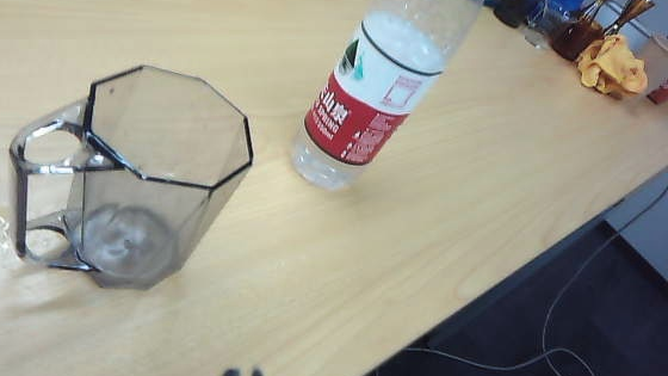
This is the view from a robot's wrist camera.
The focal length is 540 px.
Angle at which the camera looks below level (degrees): 38
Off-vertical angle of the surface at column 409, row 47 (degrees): 8
